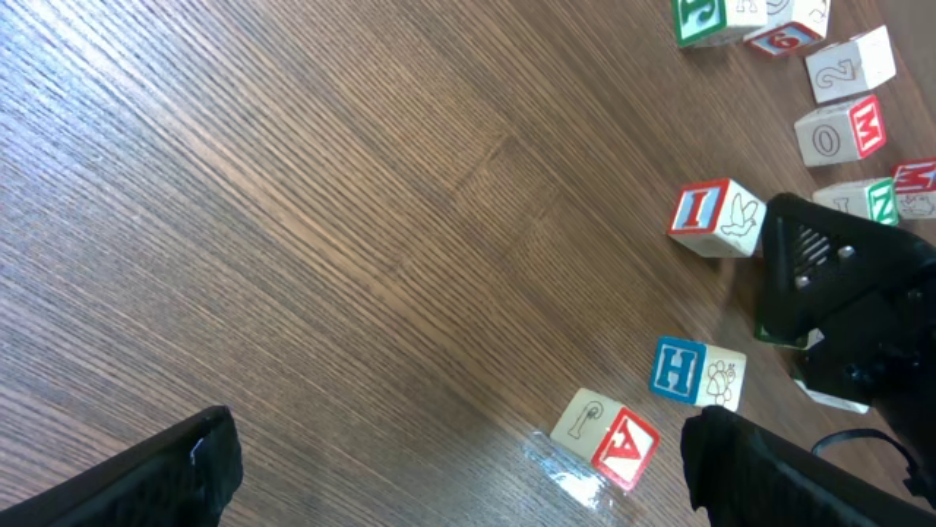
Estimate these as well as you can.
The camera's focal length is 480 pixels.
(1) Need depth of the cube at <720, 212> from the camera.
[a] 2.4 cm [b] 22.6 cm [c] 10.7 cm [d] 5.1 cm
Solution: [b] 22.6 cm
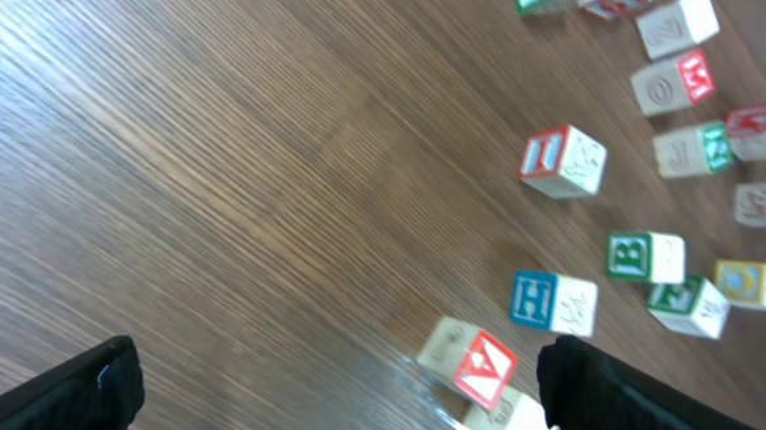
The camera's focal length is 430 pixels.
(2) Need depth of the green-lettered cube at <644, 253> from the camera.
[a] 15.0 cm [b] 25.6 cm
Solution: [b] 25.6 cm
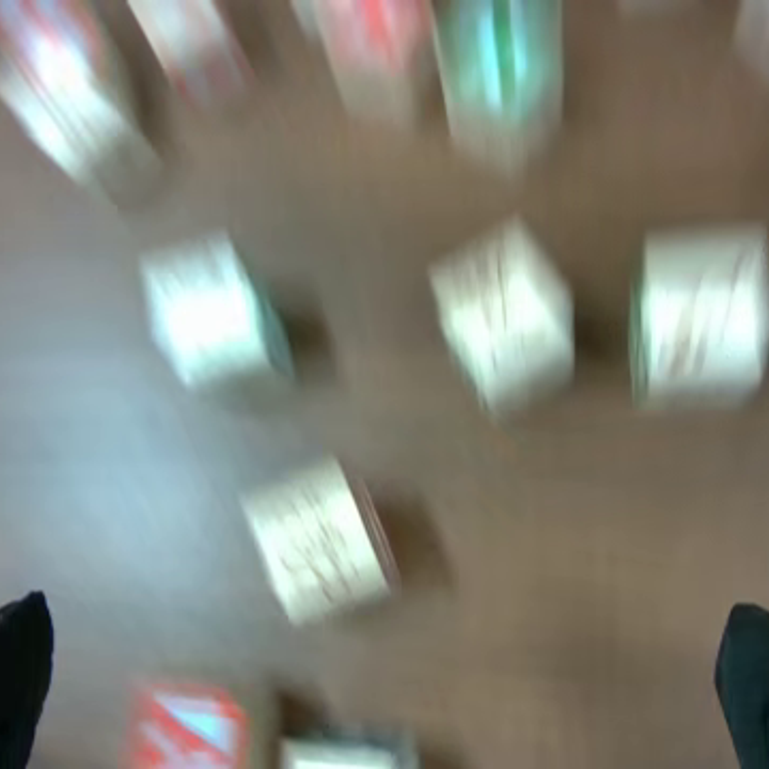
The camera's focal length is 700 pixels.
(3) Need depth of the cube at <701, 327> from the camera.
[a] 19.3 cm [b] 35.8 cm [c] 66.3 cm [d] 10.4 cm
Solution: [a] 19.3 cm
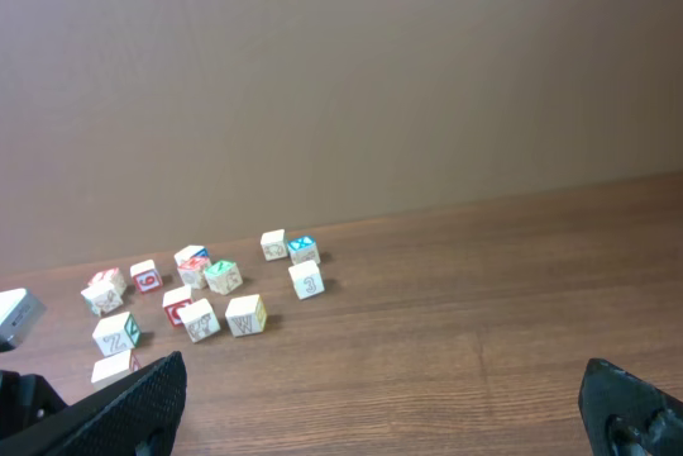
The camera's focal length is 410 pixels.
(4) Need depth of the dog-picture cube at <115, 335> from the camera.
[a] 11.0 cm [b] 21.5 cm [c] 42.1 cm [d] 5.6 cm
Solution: [c] 42.1 cm
